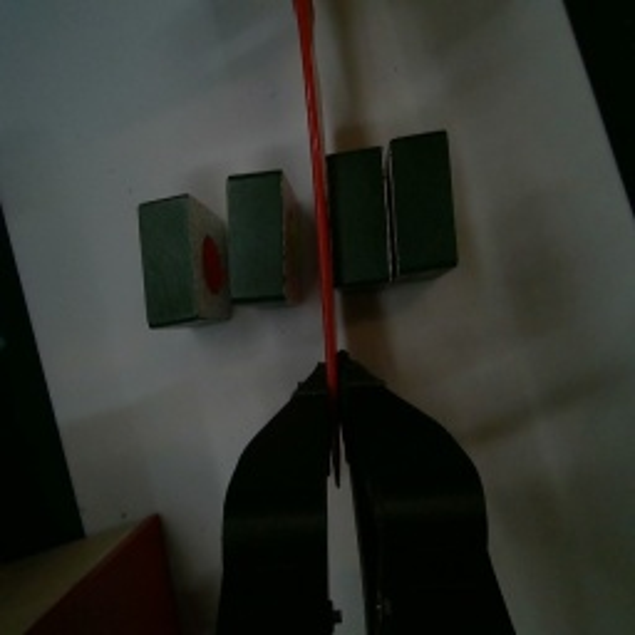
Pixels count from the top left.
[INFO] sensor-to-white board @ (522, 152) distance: 15 cm
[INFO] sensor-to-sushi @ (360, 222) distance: 13 cm
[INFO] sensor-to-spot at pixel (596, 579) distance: 14 cm
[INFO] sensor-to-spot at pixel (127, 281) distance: 17 cm
